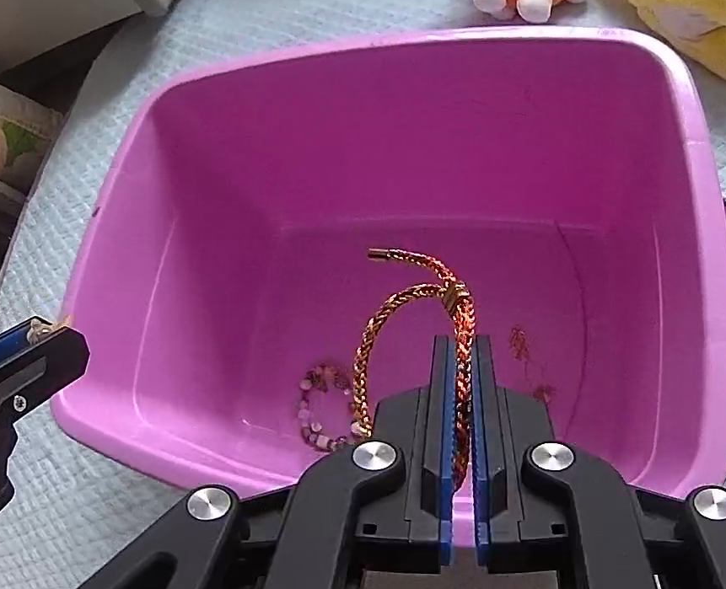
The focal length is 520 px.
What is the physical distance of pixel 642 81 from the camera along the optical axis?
0.230 meters

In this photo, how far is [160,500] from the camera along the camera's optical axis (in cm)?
44.0

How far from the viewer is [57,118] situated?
82.0 cm

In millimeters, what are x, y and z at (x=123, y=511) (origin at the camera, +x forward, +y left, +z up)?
(450, 246, -218)

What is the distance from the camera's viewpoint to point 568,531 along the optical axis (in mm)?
68

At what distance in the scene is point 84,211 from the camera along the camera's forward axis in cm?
61.3

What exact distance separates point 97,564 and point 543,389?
0.477 meters

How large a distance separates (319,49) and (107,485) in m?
0.454

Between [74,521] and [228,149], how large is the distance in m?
0.428

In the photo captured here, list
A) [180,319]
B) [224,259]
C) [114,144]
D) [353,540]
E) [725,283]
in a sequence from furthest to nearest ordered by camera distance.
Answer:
[114,144], [224,259], [180,319], [725,283], [353,540]

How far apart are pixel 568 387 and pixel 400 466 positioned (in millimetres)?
307

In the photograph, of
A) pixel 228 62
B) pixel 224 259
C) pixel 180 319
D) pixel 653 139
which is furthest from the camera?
pixel 224 259

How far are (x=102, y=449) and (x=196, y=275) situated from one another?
180 mm

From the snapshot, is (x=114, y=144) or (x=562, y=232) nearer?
(x=562, y=232)

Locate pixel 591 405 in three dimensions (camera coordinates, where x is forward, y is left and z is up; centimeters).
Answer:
(34.3, -16.1, -8.4)

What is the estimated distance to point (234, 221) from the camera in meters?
0.436

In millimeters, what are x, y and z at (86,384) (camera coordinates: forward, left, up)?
(295, 178, -61)

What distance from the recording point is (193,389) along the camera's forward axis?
39.2 centimetres

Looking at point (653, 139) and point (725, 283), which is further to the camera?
point (653, 139)

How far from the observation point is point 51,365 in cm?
15.6

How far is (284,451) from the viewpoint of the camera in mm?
411

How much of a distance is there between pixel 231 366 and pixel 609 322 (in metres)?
0.309

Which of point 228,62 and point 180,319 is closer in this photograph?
point 228,62
